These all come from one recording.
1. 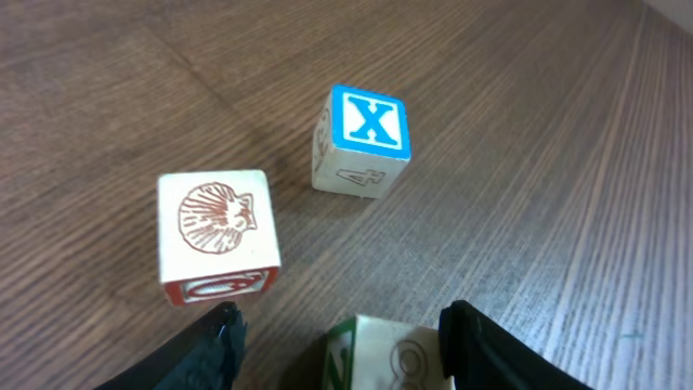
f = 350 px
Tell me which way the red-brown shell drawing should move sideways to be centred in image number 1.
Right
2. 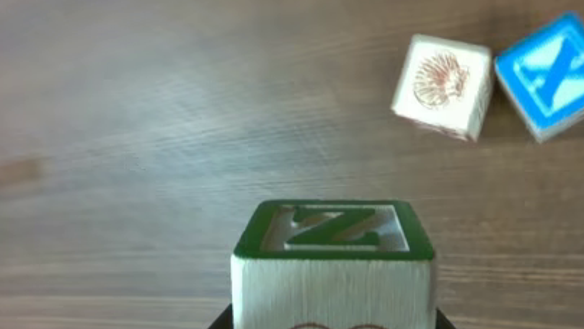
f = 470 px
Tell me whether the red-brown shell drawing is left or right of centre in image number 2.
Right
